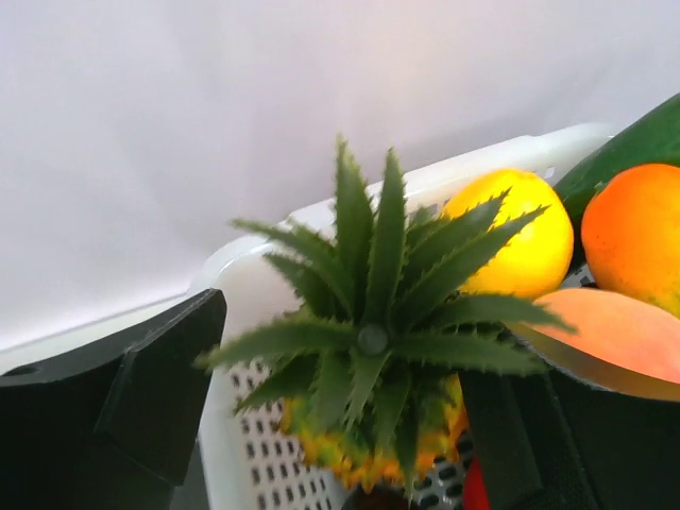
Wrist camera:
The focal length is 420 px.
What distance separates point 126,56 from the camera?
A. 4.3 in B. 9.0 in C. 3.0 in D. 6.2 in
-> D
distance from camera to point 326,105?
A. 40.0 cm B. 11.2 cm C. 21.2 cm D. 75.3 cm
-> C
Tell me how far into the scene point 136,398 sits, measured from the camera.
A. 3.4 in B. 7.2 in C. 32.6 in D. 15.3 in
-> A
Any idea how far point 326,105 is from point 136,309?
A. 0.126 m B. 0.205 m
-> B
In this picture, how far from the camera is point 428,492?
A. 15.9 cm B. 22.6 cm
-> B
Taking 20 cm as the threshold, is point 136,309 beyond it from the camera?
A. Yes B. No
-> A
